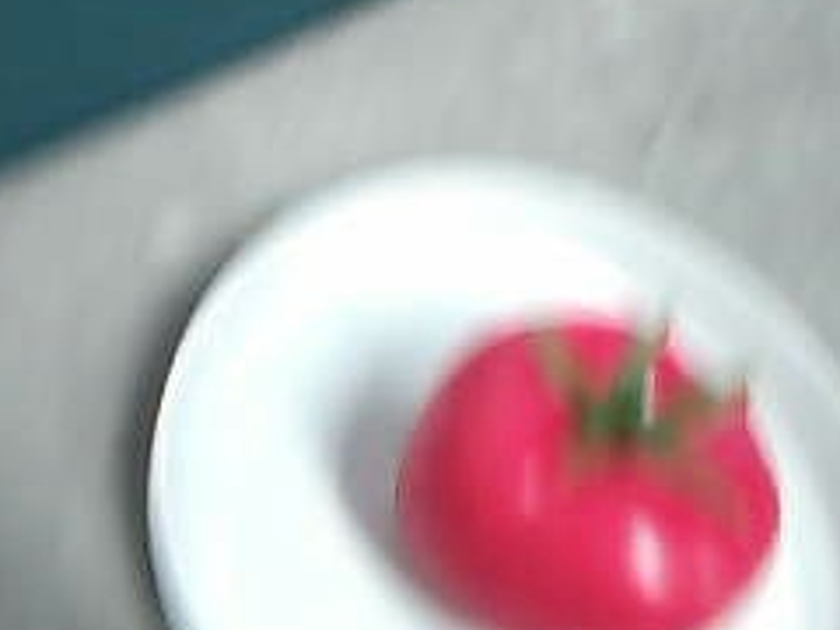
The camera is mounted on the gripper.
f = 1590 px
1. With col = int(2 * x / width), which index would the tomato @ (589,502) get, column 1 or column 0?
column 1
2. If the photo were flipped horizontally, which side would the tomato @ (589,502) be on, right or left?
left
